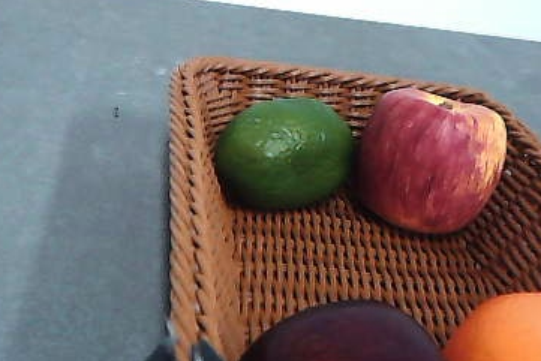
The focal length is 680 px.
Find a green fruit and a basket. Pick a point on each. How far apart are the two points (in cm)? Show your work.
Green fruit: pixel (285, 149), depth ≈ 33.5 cm
Basket: pixel (246, 267), depth ≈ 32.2 cm
Gap in the image plane ≈ 6.1 cm
Depth gap = 33.5 − 32.2 = 1.3 cm
Total distance = √(gap in the image plane² + depth gap²) = √(6.1² + 1.3²) = 6.2 cm
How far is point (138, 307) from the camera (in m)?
0.305
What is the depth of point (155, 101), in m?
0.489
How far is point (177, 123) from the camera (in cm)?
32.0
